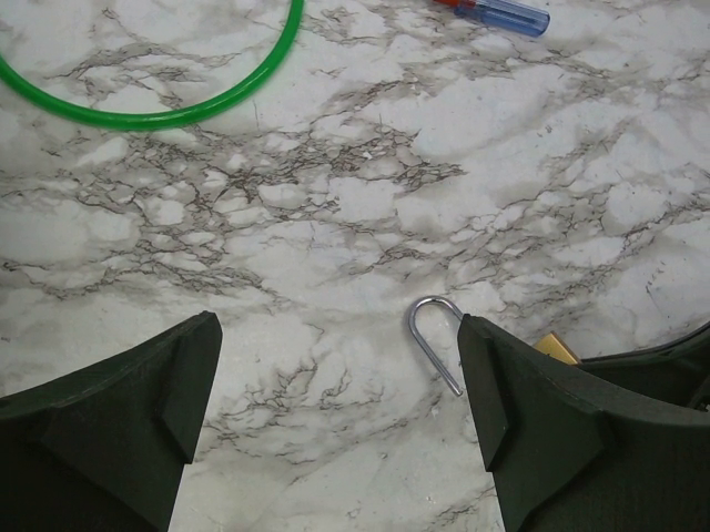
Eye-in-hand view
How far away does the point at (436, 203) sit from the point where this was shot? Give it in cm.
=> 38.5 centimetres
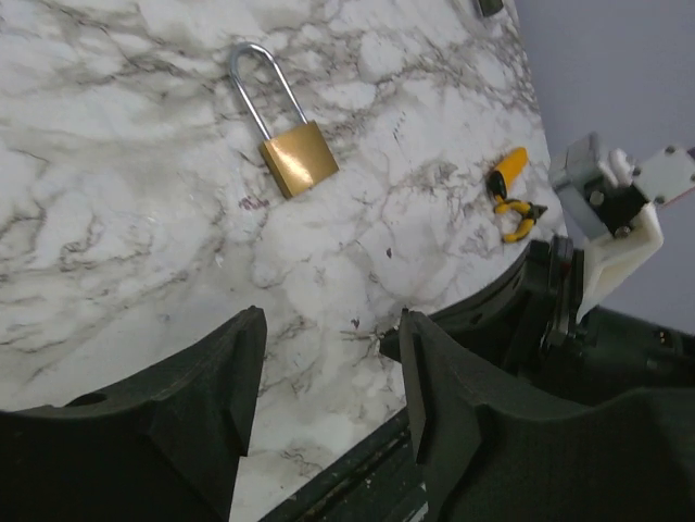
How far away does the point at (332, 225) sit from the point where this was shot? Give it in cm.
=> 36.0 centimetres
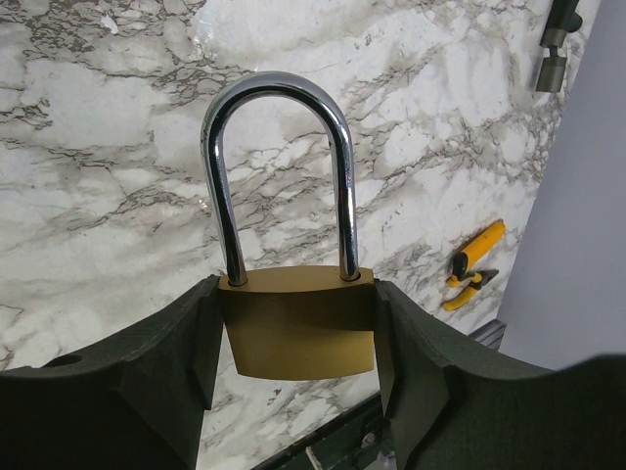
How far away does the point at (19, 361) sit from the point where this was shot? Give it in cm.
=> 21.8 centimetres
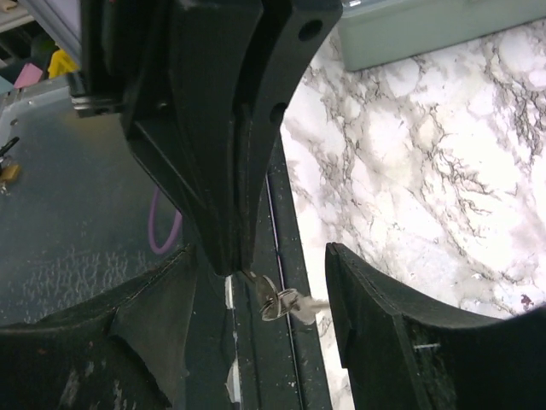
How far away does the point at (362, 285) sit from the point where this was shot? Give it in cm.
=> 9.3 centimetres
